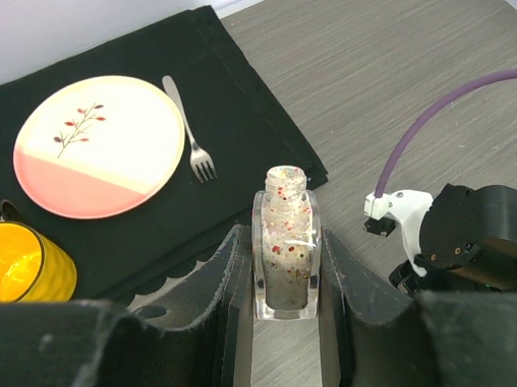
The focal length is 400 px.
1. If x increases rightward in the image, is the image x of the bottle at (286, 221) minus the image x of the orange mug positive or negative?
positive
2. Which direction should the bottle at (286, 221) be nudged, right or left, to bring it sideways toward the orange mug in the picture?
left
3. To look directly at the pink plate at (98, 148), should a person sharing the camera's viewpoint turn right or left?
left
